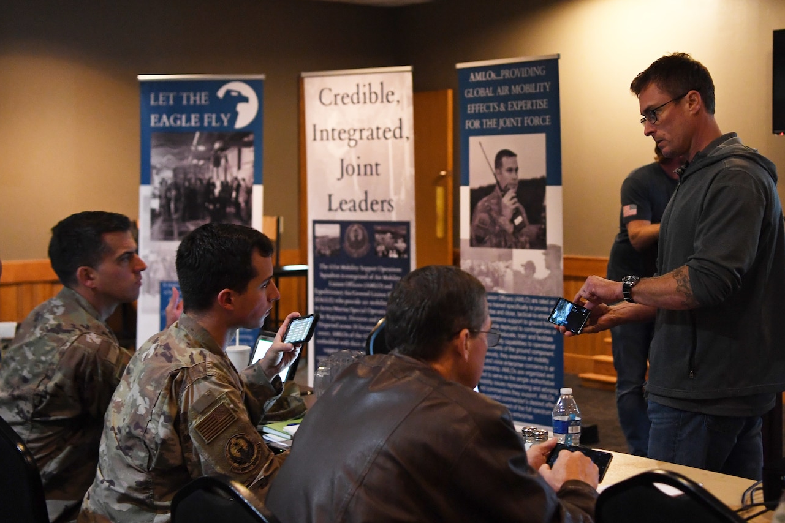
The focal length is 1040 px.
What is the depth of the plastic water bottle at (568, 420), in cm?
291.8
